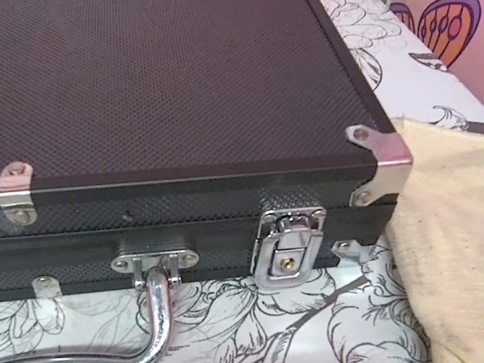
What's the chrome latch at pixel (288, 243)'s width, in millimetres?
27 mm.
